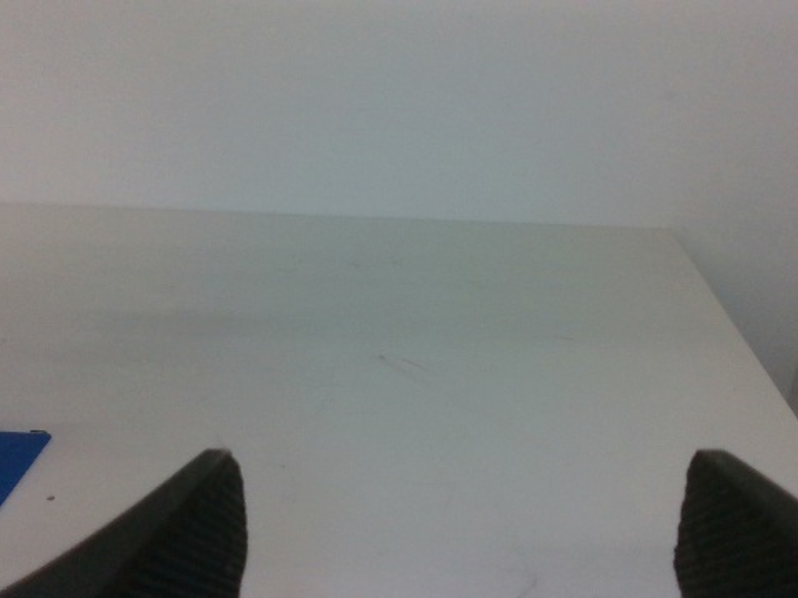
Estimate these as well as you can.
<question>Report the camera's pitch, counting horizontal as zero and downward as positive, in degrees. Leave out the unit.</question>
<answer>28</answer>
